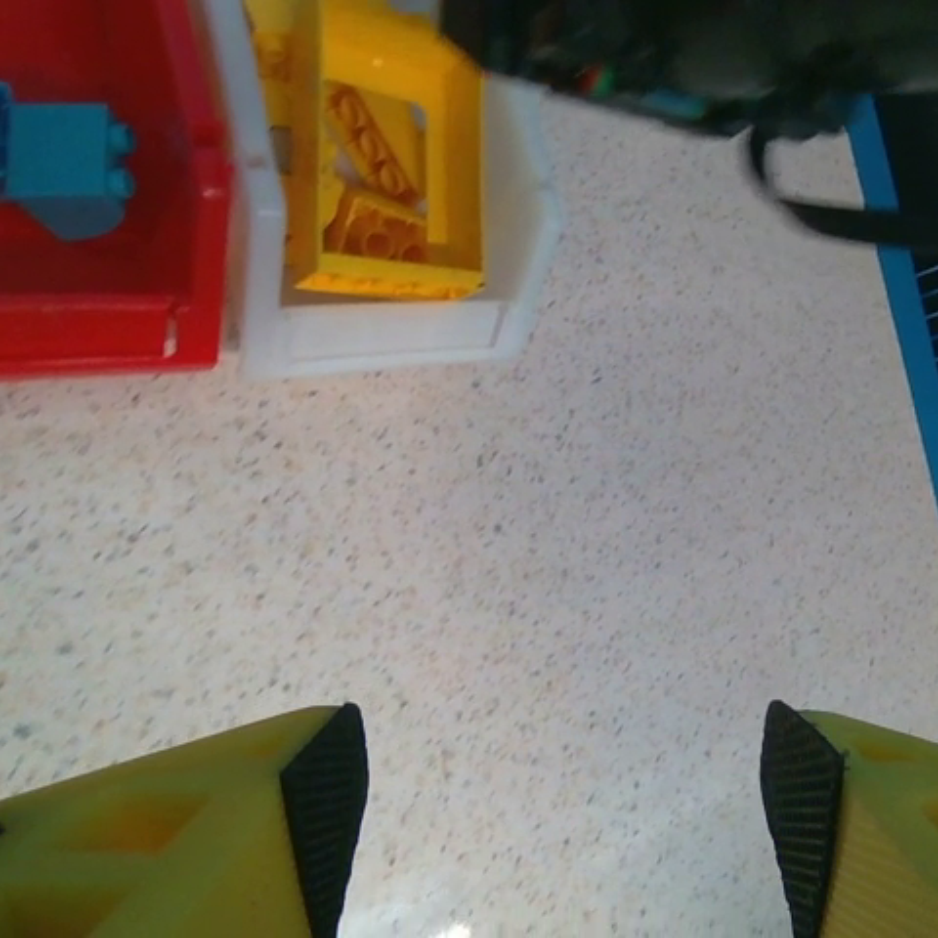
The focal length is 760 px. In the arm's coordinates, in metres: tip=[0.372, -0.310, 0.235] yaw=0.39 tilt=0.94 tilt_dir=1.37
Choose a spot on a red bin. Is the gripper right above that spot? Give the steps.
Red bin: at (67, 323)
Going straight down, the gripper lands at: (183, 693)
Gap right in the picture ≈ -0.055 m
Gap up in the picture ≈ 0.109 m
Picture right, in the arm's axes = (cos(yaw), sin(yaw)) = (cos(0.39), sin(0.39)) = (0.925, 0.380)
Picture up, in the arm's axes = (-sin(yaw), cos(yaw)) = (-0.380, 0.925)
Move = gap right * picture right + gap up * picture up = -0.055 * (0.925, 0.380) + 0.109 * (-0.380, 0.925) = (-0.092, 0.080) m
Goal = tip + move = (0.372, -0.310) + (-0.092, 0.080) = (0.280, -0.230) m
Distance to move = sqrt((-0.092)^2 + 0.080^2) = 0.122 m
Lined up (within 0.02 m)? 0.122 >= 0.02, so no
